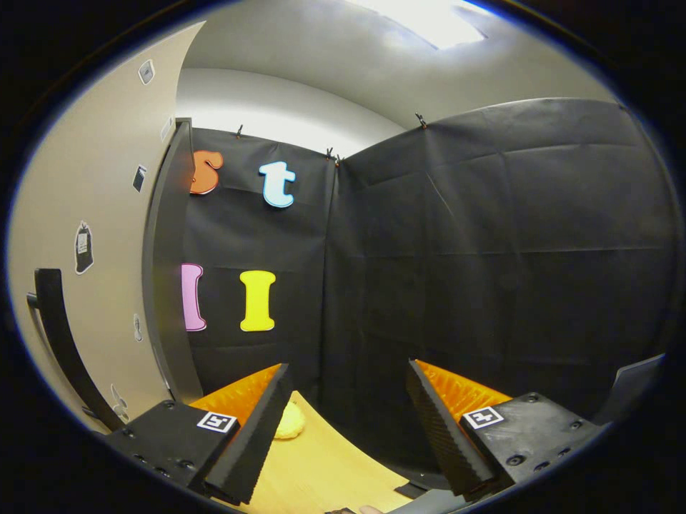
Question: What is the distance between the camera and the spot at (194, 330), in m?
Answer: 0.737 m.

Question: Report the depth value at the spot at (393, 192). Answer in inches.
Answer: 35.8 in.

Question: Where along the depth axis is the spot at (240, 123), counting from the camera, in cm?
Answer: 95.4 cm.

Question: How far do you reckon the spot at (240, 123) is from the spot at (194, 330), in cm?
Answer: 118.0 cm.

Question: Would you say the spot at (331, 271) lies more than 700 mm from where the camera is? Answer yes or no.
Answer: Yes.

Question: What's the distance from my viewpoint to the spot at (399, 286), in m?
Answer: 0.827 m.

